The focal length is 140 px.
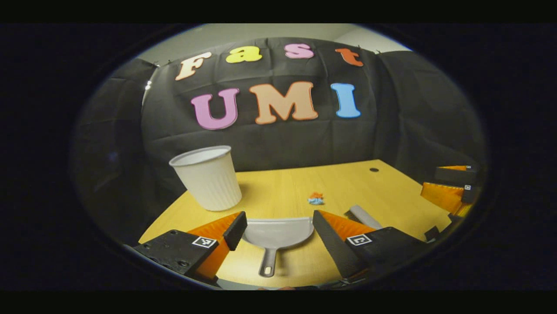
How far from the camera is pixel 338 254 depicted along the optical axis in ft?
0.218

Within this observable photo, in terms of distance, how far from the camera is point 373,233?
63 millimetres

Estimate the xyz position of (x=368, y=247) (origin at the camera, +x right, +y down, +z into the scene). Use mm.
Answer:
(53, 59, 51)

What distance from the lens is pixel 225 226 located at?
0.097 m

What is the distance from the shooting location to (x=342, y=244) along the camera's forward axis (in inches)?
2.57

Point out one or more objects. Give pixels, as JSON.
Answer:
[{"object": "grey plastic dustpan", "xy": [278, 233]}]

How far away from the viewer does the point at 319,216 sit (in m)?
0.124

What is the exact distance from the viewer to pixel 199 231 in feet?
0.263

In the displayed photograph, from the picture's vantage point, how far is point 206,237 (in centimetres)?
7.3

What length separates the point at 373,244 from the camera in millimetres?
52
